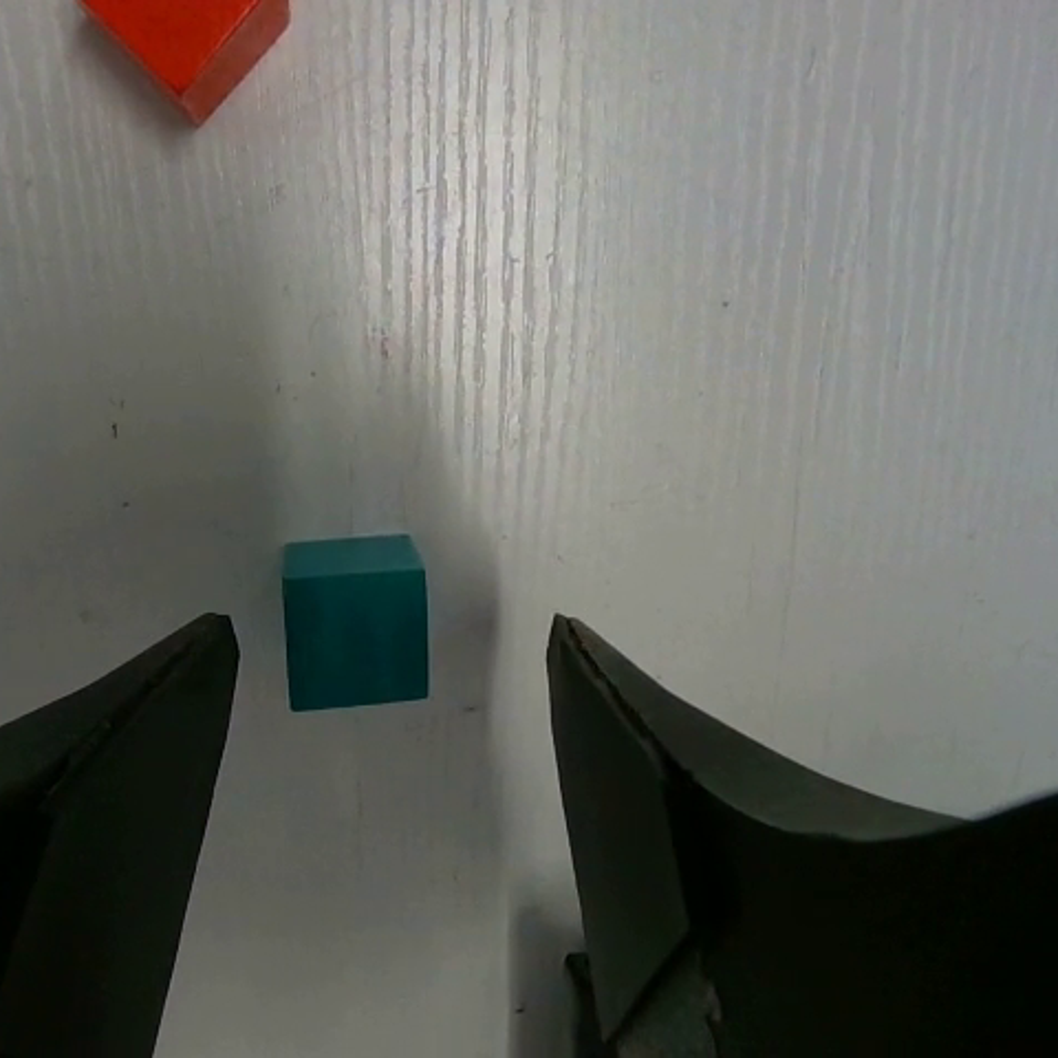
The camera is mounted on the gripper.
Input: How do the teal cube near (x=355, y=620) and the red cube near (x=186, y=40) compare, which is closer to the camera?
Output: The red cube.
